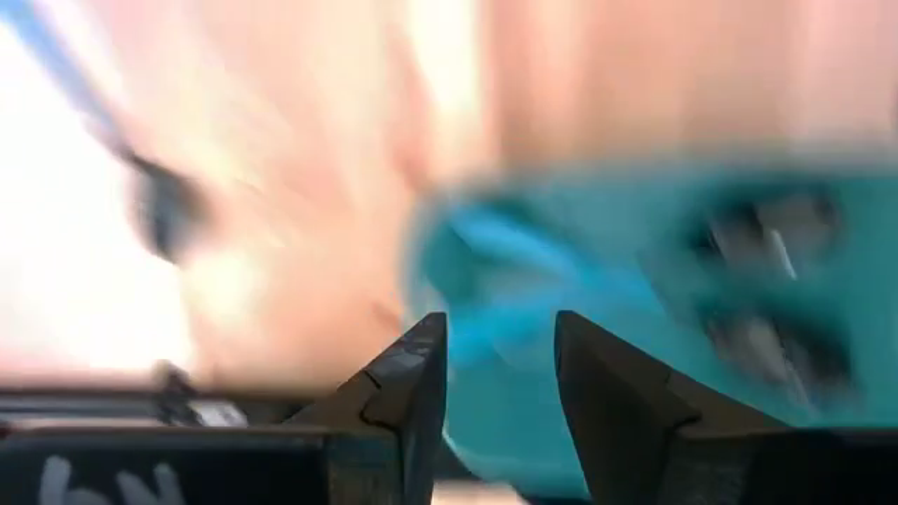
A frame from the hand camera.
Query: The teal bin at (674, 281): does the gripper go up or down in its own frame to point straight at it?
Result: In the gripper's frame, the vertical direction toward the teal bin at (674, 281) is down.
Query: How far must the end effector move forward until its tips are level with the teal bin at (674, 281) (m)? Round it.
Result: 0.14 m from the fingertips.
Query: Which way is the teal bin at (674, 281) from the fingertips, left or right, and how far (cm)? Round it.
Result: Roughly 12 cm to the right for the teal bin at (674, 281).
